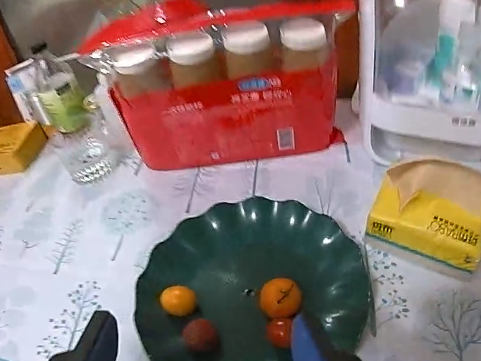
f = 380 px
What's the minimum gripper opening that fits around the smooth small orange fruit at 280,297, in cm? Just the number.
4.1
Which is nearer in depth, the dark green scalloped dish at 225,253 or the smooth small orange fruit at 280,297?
smooth small orange fruit
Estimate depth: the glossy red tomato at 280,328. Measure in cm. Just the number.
33.8
